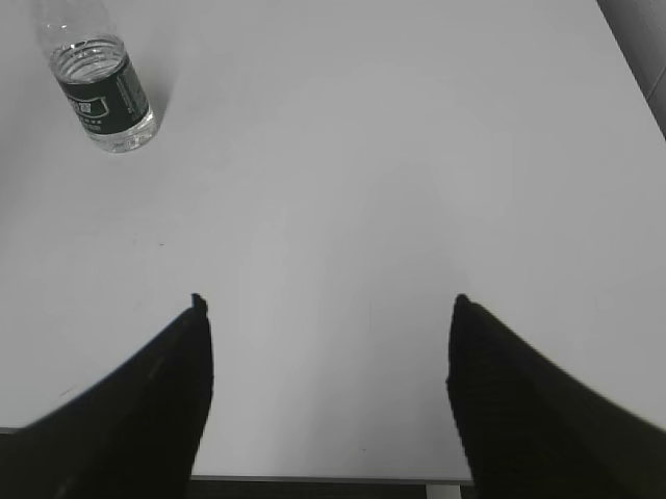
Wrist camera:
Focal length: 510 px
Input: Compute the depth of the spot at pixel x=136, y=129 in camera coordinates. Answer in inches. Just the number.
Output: 17.5
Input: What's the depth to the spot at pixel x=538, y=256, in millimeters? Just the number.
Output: 389
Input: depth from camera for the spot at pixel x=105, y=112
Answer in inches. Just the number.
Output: 16.4
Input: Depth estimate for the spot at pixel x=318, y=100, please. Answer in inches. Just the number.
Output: 19.7
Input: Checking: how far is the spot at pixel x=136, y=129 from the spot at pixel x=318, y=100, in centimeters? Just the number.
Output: 17.0
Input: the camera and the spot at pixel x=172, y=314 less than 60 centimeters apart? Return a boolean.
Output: true
